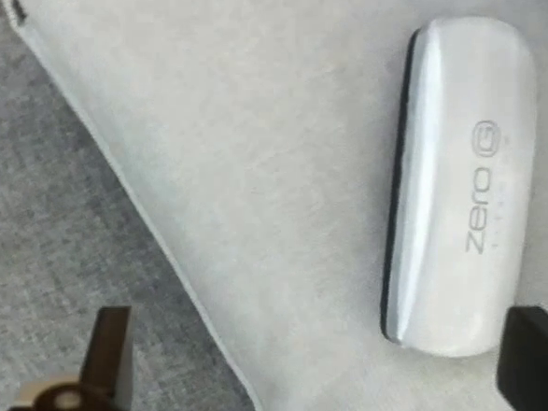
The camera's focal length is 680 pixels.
| pixel (x=57, y=389) or the eyeglass case at pixel (x=469, y=190) farther away | the eyeglass case at pixel (x=469, y=190) |
| real distance pixel (x=176, y=348) to the eyeglass case at pixel (x=469, y=190) | 28.2 cm |
| estimated 3D distance, pixel (x=57, y=389) to pixel (x=292, y=77) | 26.2 cm |
| estimated depth of pixel (x=246, y=197) | 35.5 cm |
| less depth (pixel (x=292, y=77) vs pixel (x=134, y=312)) | pixel (x=292, y=77) |
